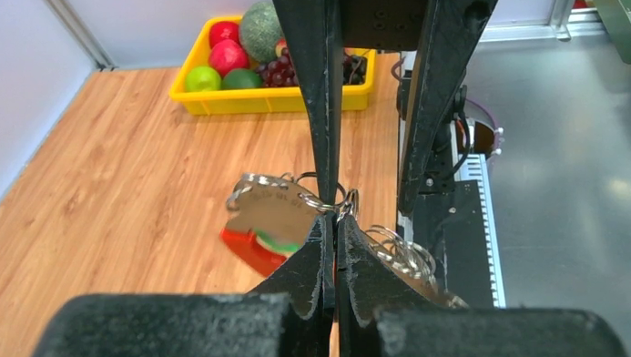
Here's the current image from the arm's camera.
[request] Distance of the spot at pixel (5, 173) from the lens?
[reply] roughly 766 millimeters
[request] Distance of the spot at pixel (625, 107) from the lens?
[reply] roughly 583 millimeters
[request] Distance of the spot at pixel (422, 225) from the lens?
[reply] roughly 538 millimeters
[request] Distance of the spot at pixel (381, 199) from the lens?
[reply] roughly 579 millimeters
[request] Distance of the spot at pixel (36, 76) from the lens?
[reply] roughly 830 millimeters
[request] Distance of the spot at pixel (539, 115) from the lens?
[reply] roughly 610 millimeters
